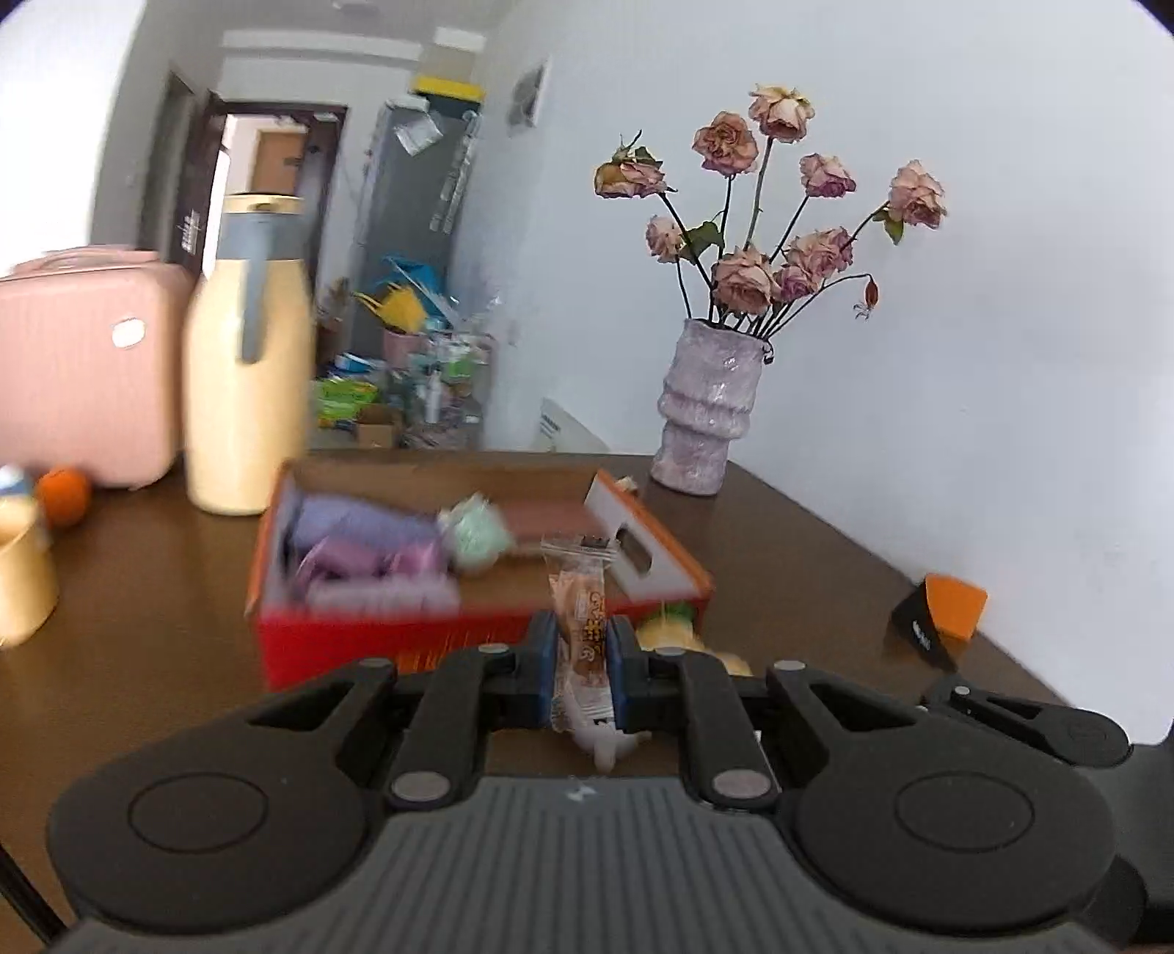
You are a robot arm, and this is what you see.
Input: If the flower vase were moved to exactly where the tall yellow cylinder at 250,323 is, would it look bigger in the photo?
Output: Yes
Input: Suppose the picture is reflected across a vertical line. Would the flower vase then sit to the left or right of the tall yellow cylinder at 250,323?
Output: Left
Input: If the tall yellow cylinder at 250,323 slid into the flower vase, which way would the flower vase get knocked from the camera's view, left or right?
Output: Right
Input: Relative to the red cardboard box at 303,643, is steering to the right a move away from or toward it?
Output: Away from
